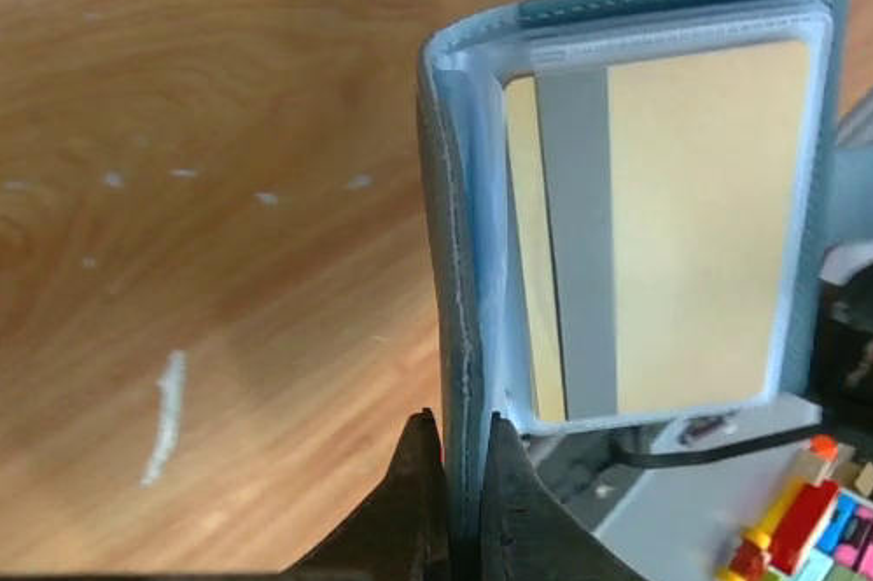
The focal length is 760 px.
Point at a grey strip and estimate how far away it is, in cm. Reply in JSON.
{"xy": [571, 91], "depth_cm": 12.4}
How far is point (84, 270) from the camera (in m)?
0.141
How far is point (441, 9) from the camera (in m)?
0.181
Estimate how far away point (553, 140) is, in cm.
12.7
